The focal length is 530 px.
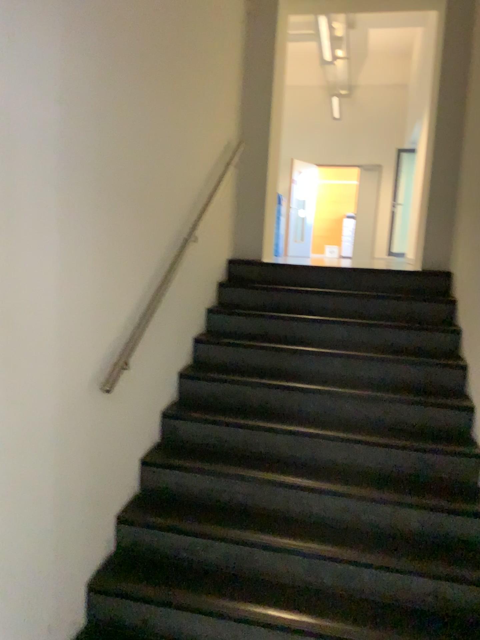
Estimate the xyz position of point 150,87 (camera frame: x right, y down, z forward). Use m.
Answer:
(-0.40, -1.01, 2.39)

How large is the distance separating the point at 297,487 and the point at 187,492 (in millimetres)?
542

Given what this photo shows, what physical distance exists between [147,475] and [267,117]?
3085mm

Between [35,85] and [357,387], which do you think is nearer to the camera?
[35,85]

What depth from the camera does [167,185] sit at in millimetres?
2719

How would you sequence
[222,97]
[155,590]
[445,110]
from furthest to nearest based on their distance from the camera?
[445,110] → [222,97] → [155,590]

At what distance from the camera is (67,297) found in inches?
73.0

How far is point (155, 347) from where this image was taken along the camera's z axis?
272 centimetres

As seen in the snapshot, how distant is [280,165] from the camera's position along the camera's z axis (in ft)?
15.6

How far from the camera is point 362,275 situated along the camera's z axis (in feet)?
13.3

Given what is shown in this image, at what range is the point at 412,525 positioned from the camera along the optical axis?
2414mm

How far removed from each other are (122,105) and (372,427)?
2021mm

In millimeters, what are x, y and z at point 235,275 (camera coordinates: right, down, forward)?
(-30, -286, 4020)

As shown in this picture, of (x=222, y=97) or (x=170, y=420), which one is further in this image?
(x=222, y=97)

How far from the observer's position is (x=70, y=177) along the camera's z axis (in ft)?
5.93

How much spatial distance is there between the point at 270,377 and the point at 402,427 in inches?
31.8

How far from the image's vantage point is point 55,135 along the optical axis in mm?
1692

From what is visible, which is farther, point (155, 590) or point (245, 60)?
point (245, 60)

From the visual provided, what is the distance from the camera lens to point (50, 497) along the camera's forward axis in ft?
6.04

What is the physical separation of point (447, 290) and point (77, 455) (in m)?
2.85

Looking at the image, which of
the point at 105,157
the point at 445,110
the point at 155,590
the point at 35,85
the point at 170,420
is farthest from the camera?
the point at 445,110

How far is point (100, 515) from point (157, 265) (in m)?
1.18

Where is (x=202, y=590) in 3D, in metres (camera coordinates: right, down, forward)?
(-0.15, 1.16, 2.23)
